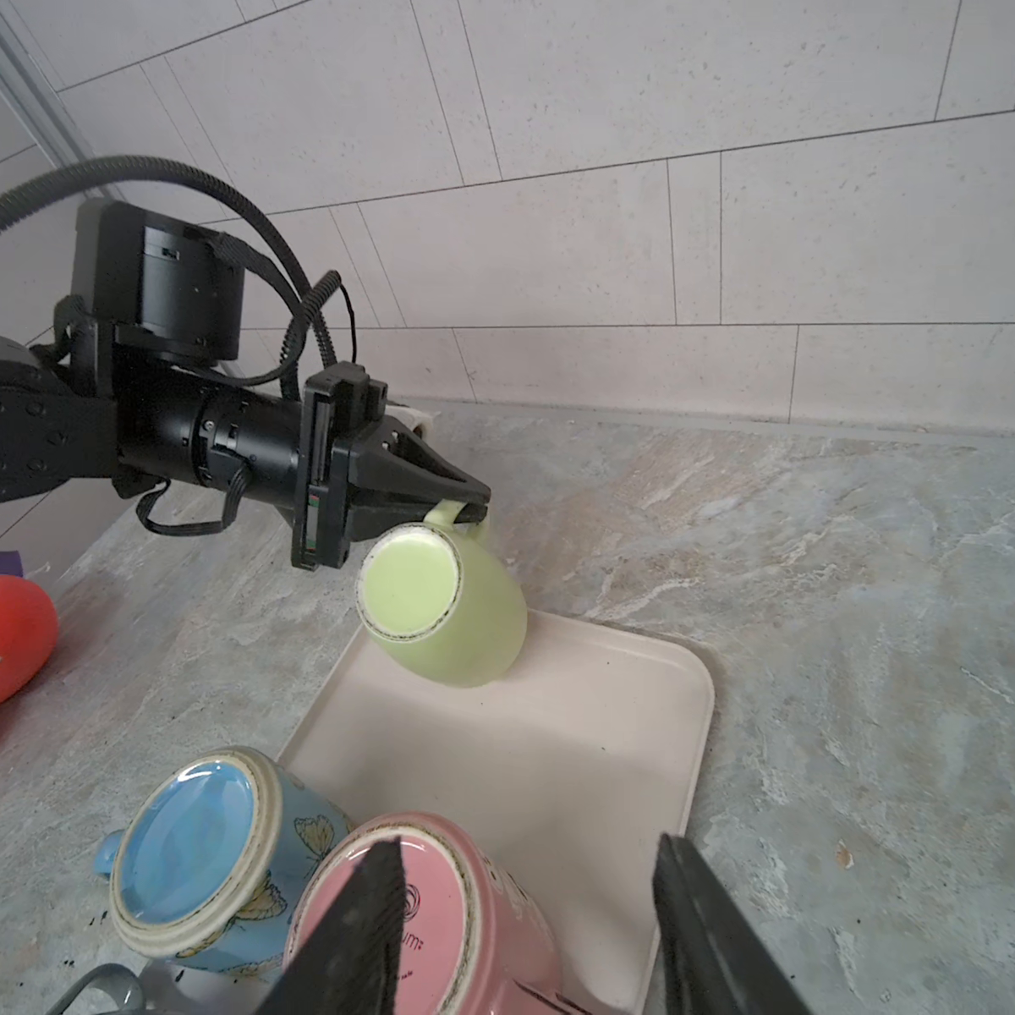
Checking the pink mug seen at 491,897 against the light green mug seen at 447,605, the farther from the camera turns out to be the light green mug.
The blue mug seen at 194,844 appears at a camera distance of 26.1 centimetres.
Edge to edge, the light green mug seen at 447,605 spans 7.8 centimetres.
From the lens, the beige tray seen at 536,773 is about 36.0 centimetres away.
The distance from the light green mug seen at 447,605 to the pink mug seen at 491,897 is 12.8 centimetres.
